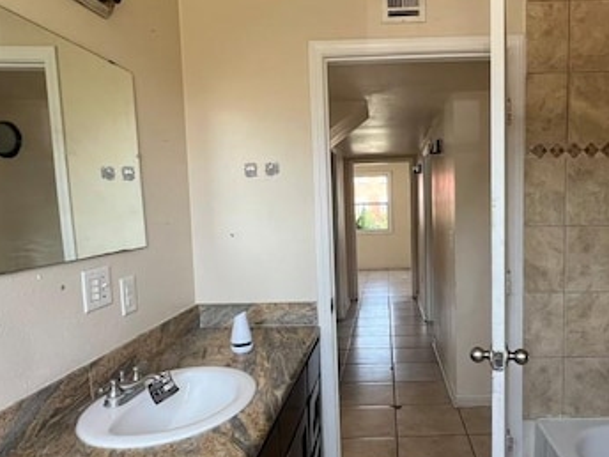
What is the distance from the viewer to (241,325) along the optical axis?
6.01ft

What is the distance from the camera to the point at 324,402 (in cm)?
213

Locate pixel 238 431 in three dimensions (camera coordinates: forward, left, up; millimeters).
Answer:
(1145, 150, -498)

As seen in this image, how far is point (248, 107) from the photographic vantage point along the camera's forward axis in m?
2.12

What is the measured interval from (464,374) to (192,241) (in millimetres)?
2031

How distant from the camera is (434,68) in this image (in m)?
2.68

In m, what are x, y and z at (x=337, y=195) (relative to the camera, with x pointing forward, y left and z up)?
(5.65, -0.45, 0.38)

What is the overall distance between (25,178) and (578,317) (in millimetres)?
2080

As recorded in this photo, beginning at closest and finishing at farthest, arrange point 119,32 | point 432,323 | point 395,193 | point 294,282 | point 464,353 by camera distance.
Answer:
point 119,32 < point 294,282 < point 464,353 < point 432,323 < point 395,193

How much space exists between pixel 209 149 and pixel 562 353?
6.06 feet

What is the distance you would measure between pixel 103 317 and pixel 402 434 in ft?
6.37

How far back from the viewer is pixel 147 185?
73.9 inches

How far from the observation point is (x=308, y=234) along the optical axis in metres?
2.11

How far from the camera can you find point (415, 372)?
12.3 feet

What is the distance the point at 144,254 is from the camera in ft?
5.93

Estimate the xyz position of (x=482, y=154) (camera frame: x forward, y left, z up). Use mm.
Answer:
(2945, -1208, 489)

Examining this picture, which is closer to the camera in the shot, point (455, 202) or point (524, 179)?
point (524, 179)

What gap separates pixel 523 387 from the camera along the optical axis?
1944 mm

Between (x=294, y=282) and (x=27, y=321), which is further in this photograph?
(x=294, y=282)

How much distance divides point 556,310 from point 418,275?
15.0 ft

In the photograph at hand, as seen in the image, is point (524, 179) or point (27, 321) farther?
point (524, 179)

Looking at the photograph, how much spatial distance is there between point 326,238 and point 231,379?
0.81 m

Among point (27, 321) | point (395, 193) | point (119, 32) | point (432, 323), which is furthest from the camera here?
point (395, 193)
